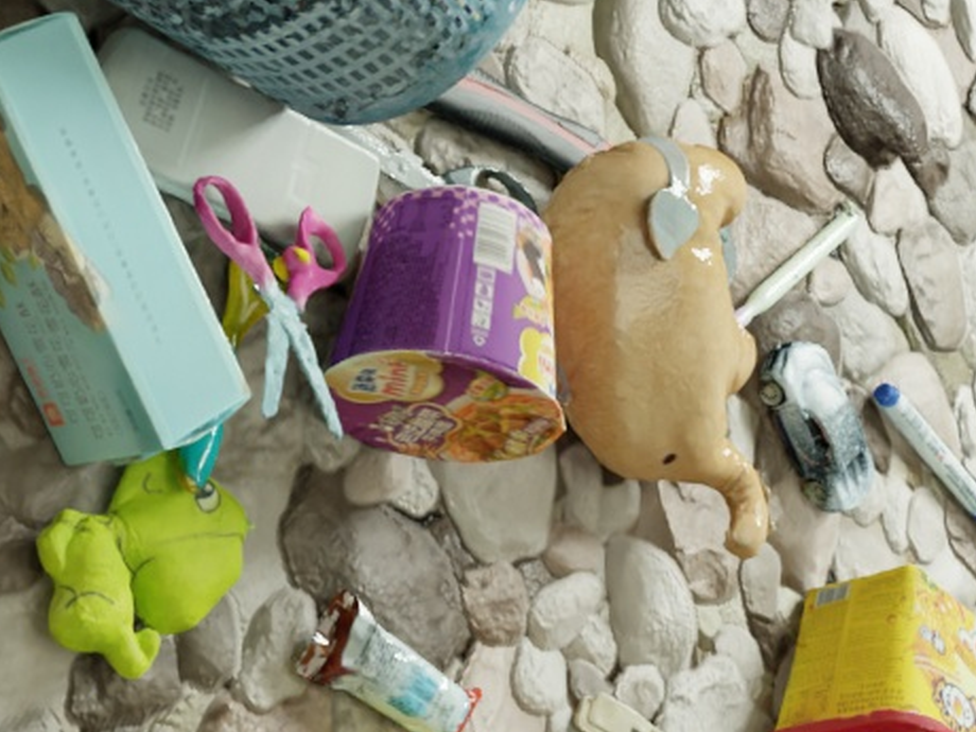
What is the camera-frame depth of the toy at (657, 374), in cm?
99.4
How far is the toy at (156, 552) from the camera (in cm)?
80.1
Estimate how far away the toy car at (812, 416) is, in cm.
111.7
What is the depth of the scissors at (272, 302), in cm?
81.9
